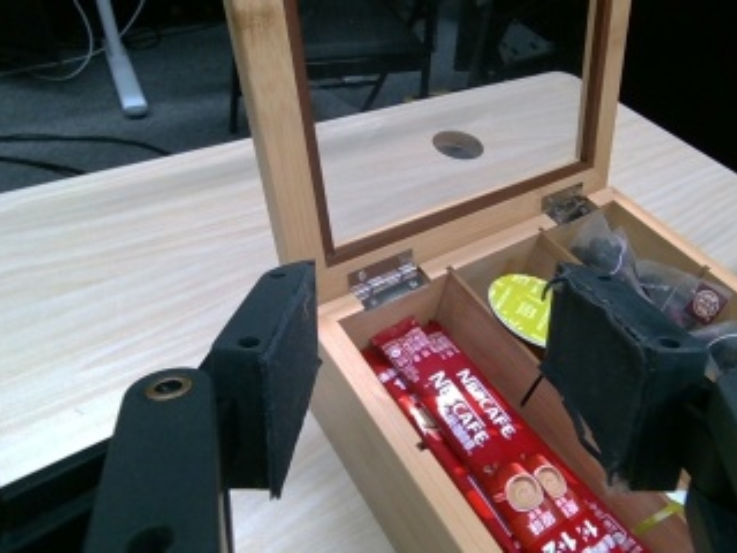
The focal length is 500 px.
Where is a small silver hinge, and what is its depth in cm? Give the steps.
Location: (392, 277)
Endpoints: (354, 294), (416, 267)
Span in pixels = √((416 − 354)² + (294 − 267)²) = 68 px
Actual span ≈ 3.5 cm
Distance = focal length × actual span ÷ span in pixels = 500 × 3.5 ÷ 68 = 25.7 cm
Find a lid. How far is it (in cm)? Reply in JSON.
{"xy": [422, 173], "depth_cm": 25.2}
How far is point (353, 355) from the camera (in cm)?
21.5
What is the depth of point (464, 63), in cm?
24.4
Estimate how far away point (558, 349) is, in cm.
10.3
